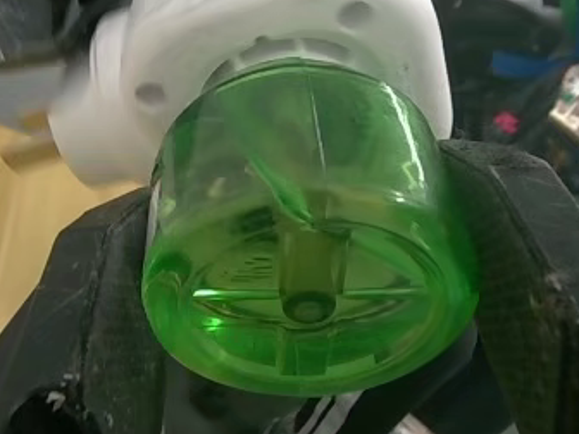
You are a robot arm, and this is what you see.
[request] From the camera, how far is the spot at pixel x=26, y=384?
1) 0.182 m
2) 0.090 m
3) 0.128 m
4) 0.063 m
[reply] 4
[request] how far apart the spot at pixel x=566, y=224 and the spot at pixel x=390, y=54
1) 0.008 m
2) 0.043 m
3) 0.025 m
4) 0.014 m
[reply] 2
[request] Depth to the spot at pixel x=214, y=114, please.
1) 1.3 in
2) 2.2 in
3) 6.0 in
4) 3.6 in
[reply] 4
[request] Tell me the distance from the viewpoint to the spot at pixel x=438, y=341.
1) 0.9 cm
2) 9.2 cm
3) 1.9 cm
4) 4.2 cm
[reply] 2
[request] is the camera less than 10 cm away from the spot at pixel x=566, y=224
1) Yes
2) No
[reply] 1
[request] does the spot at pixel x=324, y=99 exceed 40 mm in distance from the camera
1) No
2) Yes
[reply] 2
